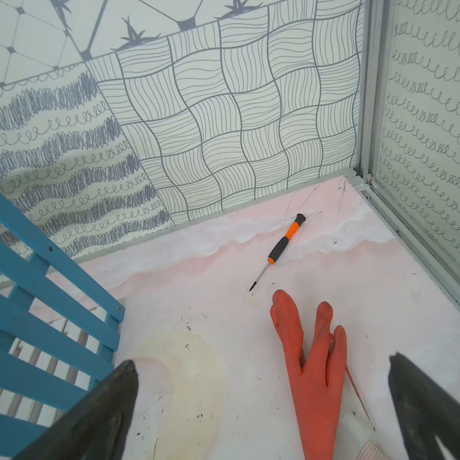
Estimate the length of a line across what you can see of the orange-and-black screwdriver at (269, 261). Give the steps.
Actual size ~ 14.4 cm
Endpoints: (249, 291), (303, 214)
Size in the image = sqrt((303 - 249)**2 + (291 - 214)**2) = 94 px
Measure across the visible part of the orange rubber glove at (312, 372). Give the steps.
Actual size ~ 5.6 cm
Endpoints: (289, 378), (345, 365)
Size in the image = sqrt((345 - 289)**2 + (378 - 365)**2) = 57 px
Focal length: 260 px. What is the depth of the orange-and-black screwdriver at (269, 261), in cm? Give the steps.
Depth = focal length * actual size / size in the image = 260 * 14.4 / 94 = 39.8 cm
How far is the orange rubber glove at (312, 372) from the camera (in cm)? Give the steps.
Depth = focal length * actual size / size in the image = 260 * 5.6 / 57 = 25.5 cm
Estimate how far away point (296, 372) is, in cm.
25.3
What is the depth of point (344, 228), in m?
0.399
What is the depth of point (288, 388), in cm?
26.7
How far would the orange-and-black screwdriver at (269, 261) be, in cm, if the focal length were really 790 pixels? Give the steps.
Depth = focal length * actual size / size in the image = 790 * 14.4 / 94 = 121.0 cm
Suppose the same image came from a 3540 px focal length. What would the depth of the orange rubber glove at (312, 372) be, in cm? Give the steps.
Depth = focal length * actual size / size in the image = 3540 * 5.6 / 57 = 347.8 cm
